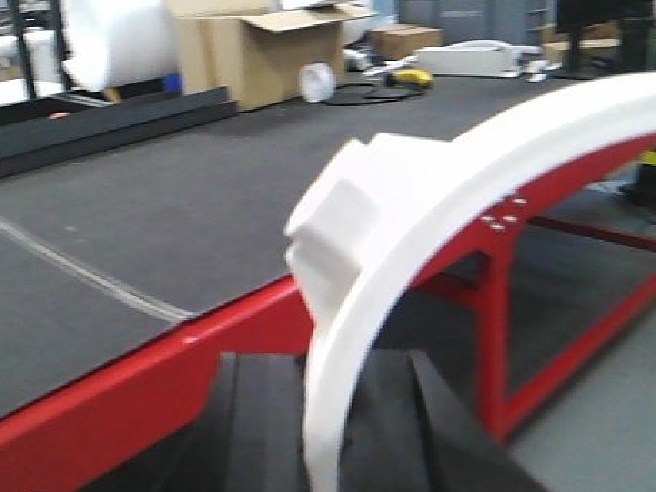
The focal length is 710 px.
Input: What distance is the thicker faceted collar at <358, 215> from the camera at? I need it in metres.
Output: Around 0.102 metres.
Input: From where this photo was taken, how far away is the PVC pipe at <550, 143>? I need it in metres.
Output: Somewhere near 0.092 metres.
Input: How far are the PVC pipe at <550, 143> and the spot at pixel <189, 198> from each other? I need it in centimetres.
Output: About 120.9 centimetres.
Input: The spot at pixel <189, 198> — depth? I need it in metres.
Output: About 1.267 metres from the camera.
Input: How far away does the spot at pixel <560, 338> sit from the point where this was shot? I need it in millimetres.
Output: Around 1994 millimetres.
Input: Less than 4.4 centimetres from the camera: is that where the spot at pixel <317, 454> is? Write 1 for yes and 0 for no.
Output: 0
